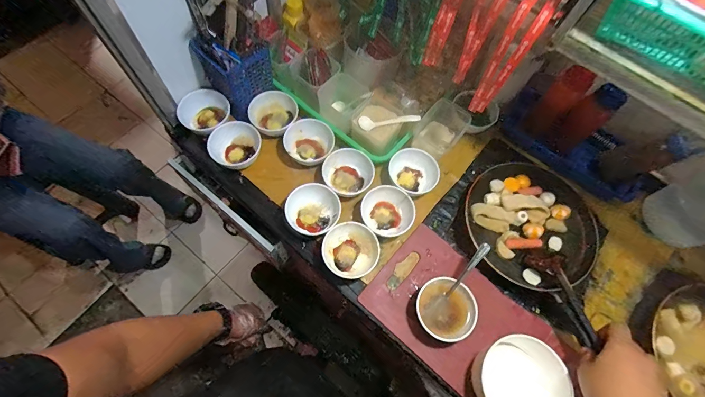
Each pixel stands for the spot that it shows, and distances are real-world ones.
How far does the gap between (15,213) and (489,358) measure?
4.646ft

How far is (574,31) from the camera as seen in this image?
0.354 metres

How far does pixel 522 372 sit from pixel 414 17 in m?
0.530

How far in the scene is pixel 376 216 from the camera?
0.611m

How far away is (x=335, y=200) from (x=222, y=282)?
40.32 inches

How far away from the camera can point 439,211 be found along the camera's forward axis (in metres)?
0.630

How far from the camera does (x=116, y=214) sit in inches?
54.30

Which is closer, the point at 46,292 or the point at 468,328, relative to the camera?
the point at 468,328

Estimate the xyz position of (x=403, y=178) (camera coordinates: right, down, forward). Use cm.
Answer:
(9.8, -3.8, 64.2)

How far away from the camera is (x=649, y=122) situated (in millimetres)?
608

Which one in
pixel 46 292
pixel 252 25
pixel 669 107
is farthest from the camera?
pixel 46 292

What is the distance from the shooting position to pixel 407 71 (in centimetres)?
69.7

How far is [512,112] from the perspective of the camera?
0.663 metres

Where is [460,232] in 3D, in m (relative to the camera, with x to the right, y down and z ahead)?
(0.204, 0.063, 0.632)

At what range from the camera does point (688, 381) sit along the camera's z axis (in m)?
0.528

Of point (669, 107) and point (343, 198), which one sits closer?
point (669, 107)

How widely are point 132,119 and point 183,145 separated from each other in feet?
3.298

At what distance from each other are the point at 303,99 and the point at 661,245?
0.774 m

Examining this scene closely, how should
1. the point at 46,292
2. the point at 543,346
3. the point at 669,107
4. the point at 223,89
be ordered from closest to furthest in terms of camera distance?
the point at 669,107, the point at 543,346, the point at 223,89, the point at 46,292

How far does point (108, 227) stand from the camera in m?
1.397

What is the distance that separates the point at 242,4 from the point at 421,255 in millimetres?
506

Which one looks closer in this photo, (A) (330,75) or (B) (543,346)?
(B) (543,346)

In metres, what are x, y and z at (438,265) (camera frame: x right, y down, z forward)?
(0.153, 0.118, 0.591)
